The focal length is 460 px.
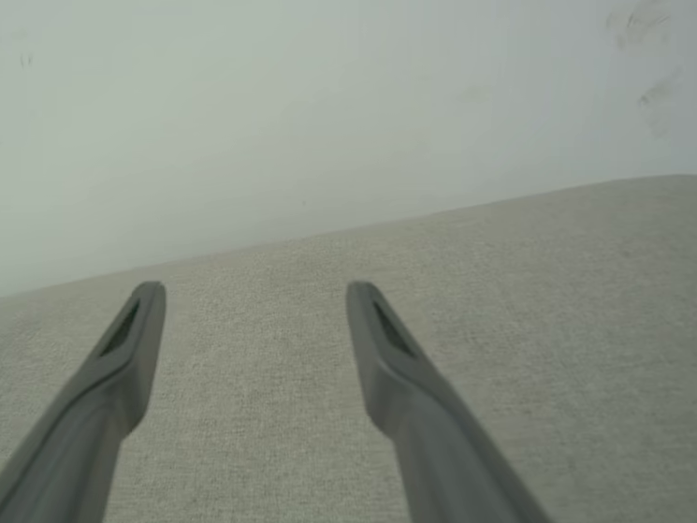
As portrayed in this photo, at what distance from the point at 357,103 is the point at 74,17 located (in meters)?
0.376

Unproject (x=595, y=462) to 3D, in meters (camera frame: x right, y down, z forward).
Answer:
(0.114, 0.094, 0.235)

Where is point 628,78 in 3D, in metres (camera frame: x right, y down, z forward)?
(0.323, -0.215, 0.606)

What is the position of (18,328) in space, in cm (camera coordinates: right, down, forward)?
(-34.0, 7.0, 41.4)

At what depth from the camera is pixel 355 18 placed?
0.549m

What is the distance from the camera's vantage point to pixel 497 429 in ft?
0.831

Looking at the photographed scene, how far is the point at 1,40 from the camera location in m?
0.520

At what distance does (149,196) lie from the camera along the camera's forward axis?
2.100 ft

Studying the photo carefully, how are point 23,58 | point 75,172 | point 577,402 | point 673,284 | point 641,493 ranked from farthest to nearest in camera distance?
1. point 75,172
2. point 23,58
3. point 673,284
4. point 577,402
5. point 641,493

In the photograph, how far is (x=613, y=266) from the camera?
1.189 feet

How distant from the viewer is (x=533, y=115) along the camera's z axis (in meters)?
0.621

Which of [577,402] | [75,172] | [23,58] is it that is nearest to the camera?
[577,402]

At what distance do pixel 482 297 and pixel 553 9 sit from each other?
39.8 centimetres

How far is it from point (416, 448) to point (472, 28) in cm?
58.8

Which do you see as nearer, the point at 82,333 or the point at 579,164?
the point at 82,333

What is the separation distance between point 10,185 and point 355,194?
528 mm

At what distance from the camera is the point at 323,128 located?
61.0 cm

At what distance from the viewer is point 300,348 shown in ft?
1.055

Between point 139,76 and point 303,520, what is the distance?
0.561 meters

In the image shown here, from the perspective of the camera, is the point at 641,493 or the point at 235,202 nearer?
the point at 641,493

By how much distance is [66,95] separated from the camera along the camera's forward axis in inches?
22.10

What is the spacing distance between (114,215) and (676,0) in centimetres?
75.0
